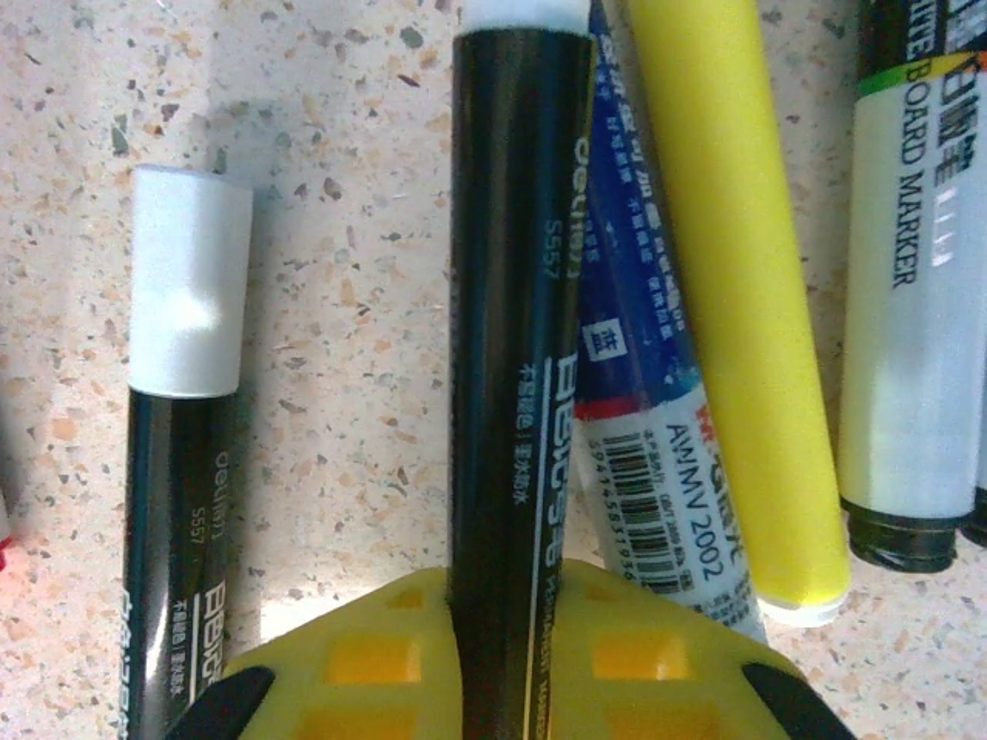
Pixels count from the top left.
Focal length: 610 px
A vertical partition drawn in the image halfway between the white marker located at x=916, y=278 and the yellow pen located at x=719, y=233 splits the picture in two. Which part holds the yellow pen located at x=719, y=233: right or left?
left
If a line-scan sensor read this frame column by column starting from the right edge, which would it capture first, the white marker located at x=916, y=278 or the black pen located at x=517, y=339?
the white marker
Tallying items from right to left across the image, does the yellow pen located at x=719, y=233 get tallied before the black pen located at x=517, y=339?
yes
